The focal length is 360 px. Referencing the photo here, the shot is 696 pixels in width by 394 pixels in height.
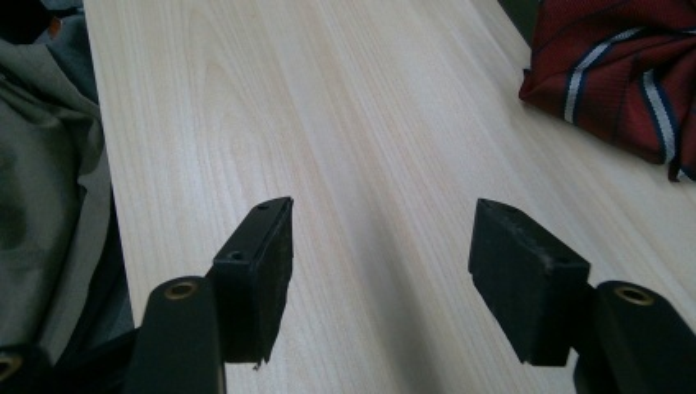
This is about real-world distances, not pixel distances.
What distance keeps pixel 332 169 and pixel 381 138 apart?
2.9 centimetres

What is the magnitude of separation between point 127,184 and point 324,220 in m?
0.107

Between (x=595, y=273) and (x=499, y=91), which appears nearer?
(x=595, y=273)

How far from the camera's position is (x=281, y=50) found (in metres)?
0.200

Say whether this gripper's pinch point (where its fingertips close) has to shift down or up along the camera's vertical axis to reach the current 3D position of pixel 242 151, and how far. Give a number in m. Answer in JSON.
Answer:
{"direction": "up", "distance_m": 0.030}

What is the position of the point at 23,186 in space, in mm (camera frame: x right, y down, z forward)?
(-224, -7, 245)

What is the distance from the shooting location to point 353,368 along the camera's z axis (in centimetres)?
14.8

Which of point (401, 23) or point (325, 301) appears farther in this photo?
point (401, 23)

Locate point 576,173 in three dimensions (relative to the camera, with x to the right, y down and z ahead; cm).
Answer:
(10.5, -1.1, 16.2)

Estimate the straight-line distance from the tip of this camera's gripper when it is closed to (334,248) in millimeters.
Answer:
56

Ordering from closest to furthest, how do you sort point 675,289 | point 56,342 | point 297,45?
point 675,289 → point 297,45 → point 56,342

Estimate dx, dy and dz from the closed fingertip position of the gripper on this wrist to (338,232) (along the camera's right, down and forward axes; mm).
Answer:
(-13, 10, 54)

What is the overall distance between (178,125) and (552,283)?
19.0 centimetres

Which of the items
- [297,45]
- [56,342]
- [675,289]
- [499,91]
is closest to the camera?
[675,289]

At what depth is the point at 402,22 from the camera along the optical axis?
0.196m

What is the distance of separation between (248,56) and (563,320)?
0.637ft

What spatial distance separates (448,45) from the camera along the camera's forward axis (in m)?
0.188

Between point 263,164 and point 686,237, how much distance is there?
19.1 centimetres

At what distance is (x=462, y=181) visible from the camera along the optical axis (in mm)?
167

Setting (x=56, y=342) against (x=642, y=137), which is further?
(x=56, y=342)

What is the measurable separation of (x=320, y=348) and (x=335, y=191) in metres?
0.071

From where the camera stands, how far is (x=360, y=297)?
156 millimetres

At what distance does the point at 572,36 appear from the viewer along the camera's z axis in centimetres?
14.9

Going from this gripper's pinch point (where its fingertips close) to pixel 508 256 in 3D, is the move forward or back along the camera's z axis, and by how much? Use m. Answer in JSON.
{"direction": "back", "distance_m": 0.030}

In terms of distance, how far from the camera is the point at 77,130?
0.948ft

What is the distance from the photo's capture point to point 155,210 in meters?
0.180

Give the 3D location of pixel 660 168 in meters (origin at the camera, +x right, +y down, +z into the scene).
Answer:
(0.140, -0.013, 0.158)
